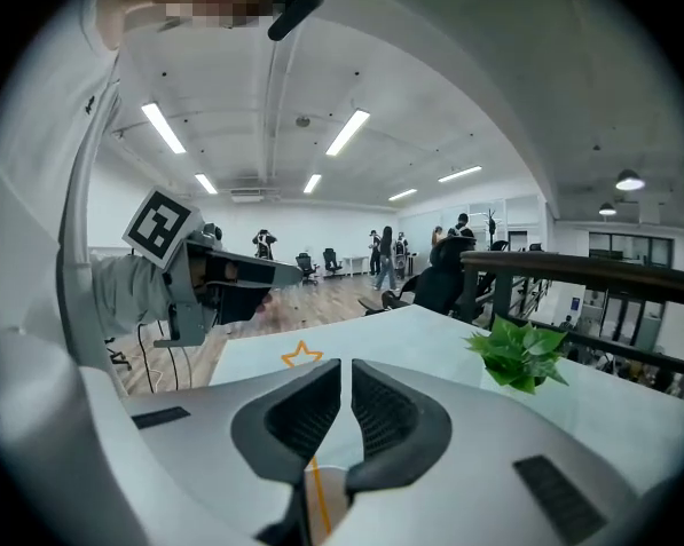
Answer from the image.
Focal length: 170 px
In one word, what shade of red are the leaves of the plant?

Green

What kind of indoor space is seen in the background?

a large open office or workspace

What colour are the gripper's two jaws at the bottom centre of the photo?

black or dark grey

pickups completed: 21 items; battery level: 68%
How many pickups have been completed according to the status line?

21 items have been picked up.

is pixel (484, 167) behind the star near (303, 354) depth-wise
Answer yes or no.

yes

